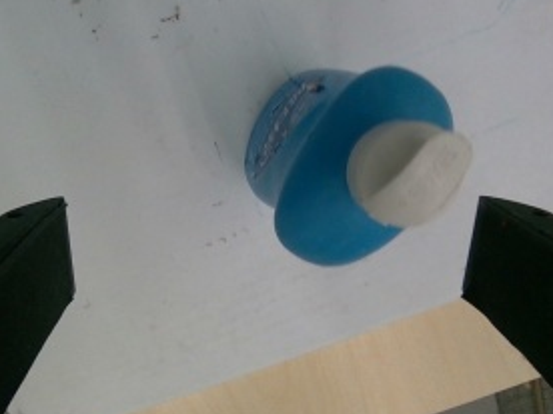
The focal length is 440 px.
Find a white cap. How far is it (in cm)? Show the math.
Location: (409, 157)
Opposite edges: (353, 149), (454, 192)
Apparent size = sqrt((454 - 353)^2 + (192 - 149)^2) = 110 px
True size: about 3.2 cm
Depth = focal length * true size / apparent size = 440 * 3.2 / 110 = 12.8 cm
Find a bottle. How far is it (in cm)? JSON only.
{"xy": [359, 155], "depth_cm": 13.6}
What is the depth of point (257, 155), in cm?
26.7
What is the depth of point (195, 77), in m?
0.306
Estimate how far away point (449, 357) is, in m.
0.370
